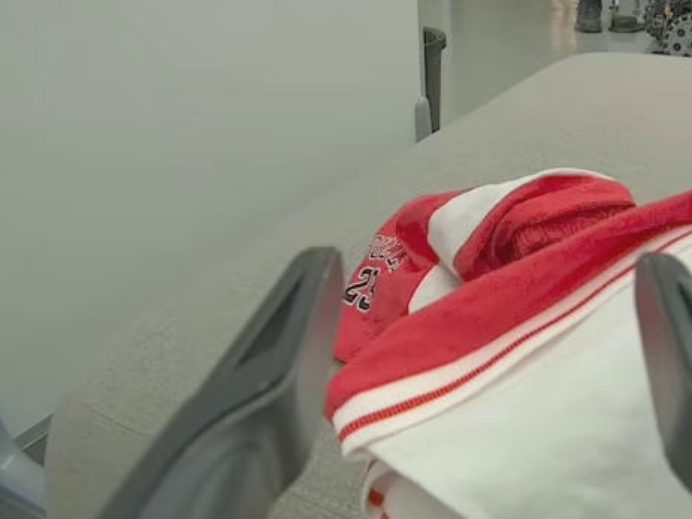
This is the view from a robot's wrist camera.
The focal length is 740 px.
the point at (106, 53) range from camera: 88.6 centimeters
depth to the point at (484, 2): 371.1 centimeters
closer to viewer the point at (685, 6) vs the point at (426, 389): the point at (426, 389)
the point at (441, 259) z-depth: 46.1 centimeters
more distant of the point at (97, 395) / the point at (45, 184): the point at (45, 184)
